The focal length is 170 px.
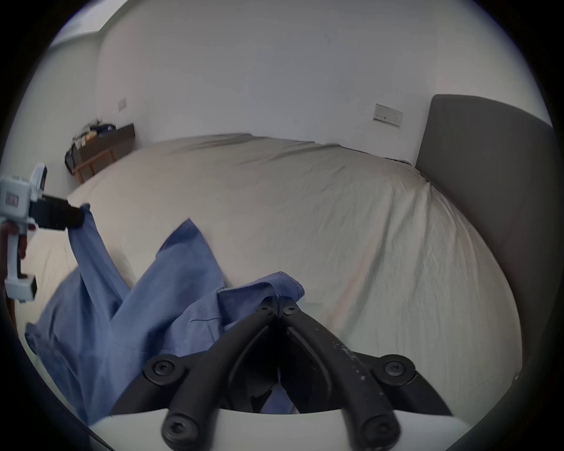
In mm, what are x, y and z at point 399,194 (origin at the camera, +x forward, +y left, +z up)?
(428, -361, 97)

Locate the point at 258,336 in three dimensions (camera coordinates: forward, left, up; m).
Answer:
(0.066, 0.011, -0.052)

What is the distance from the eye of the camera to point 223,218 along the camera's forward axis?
0.296 m

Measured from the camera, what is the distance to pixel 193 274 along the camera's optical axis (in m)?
0.195

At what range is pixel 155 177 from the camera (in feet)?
1.488

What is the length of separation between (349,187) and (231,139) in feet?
2.365

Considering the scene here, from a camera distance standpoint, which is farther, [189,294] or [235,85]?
[235,85]

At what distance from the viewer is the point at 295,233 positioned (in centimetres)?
27.5

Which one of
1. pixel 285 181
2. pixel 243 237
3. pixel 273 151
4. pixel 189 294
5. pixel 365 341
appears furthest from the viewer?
pixel 273 151

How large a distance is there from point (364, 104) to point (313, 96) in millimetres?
287

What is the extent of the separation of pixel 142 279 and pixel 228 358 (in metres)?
0.217

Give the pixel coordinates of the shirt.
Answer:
(275, 284)

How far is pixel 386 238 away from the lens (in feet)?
0.897

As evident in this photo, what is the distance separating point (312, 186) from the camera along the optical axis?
41.1cm

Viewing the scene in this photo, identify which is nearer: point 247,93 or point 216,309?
point 216,309

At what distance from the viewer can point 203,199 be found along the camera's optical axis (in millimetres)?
345

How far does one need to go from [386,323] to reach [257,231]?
0.235m

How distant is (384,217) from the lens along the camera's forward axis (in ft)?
1.066
